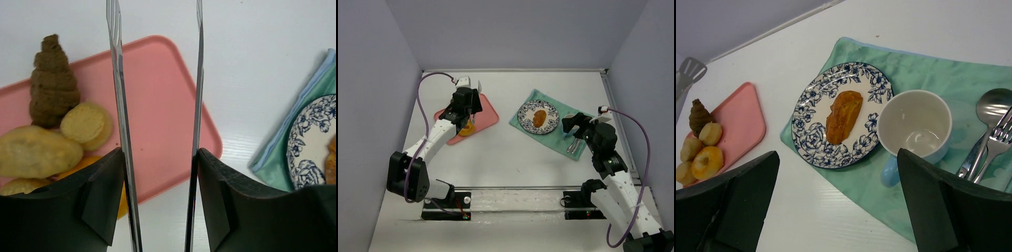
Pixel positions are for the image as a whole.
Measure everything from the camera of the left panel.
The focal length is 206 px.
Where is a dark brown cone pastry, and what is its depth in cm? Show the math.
Position in the image: (53, 78)
Edges: (53, 126), (58, 40)
Size in the image = √((58 - 53)² + (126 - 40)²) = 86 px
Real size ≈ 10.5 cm
Depth = focal length × real size / size in the image = 206 × 10.5 / 86 = 25.2 cm
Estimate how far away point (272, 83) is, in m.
0.350
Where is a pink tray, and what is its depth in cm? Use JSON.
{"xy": [157, 94], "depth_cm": 31.3}
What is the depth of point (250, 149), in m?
0.328
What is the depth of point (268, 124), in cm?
33.9
